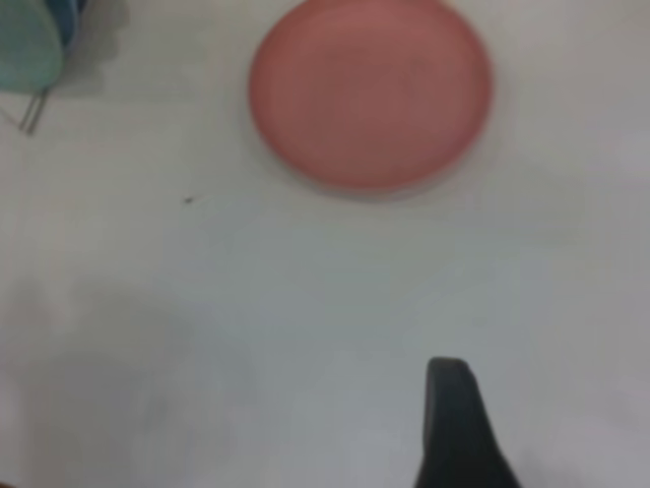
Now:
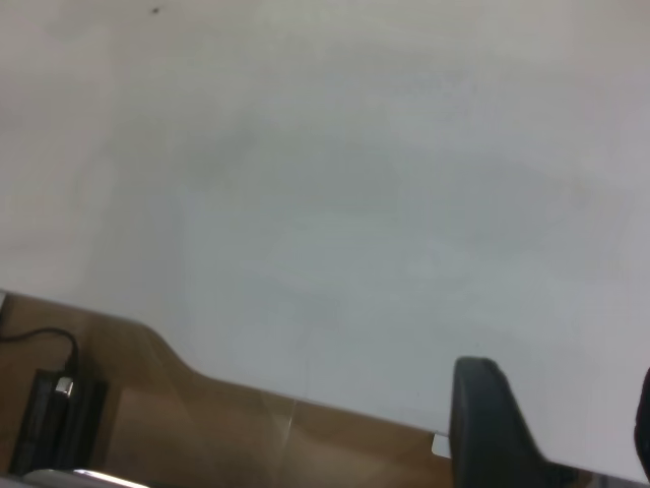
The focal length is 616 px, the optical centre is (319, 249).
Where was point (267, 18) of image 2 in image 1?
[297, 209]
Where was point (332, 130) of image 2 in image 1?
[358, 332]
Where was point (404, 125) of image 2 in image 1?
[432, 330]
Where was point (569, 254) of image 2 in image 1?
out of view
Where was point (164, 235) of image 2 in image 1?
[186, 442]
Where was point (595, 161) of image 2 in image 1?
[634, 381]
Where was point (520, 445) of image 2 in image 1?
on the gripper
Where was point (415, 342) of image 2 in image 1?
out of view
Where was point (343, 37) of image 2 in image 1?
[372, 231]
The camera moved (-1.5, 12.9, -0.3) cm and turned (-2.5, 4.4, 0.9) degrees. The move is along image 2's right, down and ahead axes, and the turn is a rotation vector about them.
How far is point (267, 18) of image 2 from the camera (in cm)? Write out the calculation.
Match in image 1: (297, 209)
Lens distortion: small
With the camera's turn undone = (297, 209) rotated by (2.5, -4.4, -0.9) degrees = (248, 182)
Disparity in y = 182 − 18 = 164 px
Pixels from centre = 182 − 249 = -67 px
Depth = (focal length × move down − pixels from centre × move ahead) / disparity = (616 × 12.9 − (-67) × (-0.3)) / 164 = (7946.4 − 20.1) / 164 = 7926.3 / 164 = 48.3 cm
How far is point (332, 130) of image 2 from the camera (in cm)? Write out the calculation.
Match in image 1: (358, 332)
Lens distortion: small
With the camera's turn undone = (358, 332) rotated by (2.5, -4.4, -0.9) degrees = (312, 304)
Disparity in y = 304 − 130 = 174 px
Pixels from centre = 304 − 249 = 55 px
Depth = (focal length × move down − pixels from centre × move ahead) / disparity = (616 × 12.9 − 55 × (-0.3)) / 174 = (7946.4 − (-16.5)) / 174 = 7962.9 / 174 = 45.8 cm
